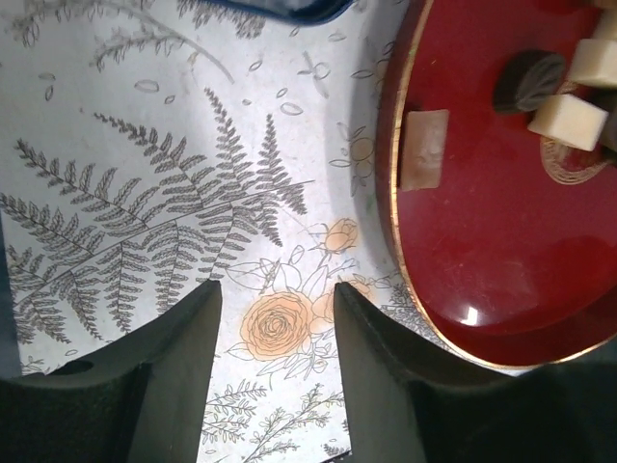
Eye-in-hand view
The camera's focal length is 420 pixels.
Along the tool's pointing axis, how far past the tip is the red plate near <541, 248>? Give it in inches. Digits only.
3.2

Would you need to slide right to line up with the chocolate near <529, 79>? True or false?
true

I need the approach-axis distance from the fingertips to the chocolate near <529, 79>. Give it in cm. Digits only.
10.3

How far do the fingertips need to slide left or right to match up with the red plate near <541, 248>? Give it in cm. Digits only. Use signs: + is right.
16.7

